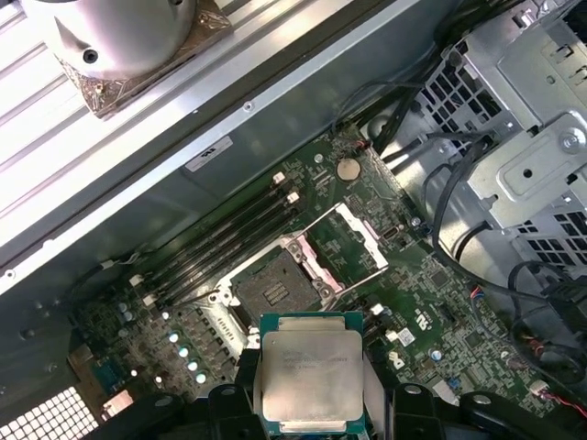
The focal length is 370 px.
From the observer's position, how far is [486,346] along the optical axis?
1.006ft

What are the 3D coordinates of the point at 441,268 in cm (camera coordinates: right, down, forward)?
(12.9, 3.8, 31.3)

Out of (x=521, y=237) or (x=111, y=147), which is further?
(x=111, y=147)

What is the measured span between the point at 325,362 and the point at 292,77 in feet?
0.431

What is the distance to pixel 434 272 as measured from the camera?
0.312m

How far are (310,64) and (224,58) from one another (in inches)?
8.28

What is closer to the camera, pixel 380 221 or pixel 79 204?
pixel 79 204

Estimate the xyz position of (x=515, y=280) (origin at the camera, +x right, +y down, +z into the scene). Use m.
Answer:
(0.185, 0.047, 0.298)

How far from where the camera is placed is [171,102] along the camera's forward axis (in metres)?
0.350

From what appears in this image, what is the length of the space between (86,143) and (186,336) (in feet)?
0.687

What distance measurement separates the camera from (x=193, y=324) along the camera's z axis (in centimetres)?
30.8

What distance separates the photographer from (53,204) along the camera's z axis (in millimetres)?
345

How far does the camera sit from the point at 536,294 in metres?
0.322

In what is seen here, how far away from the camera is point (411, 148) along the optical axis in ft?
1.100

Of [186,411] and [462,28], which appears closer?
[186,411]

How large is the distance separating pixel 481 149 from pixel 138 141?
0.296 meters

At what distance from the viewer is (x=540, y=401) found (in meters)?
0.302
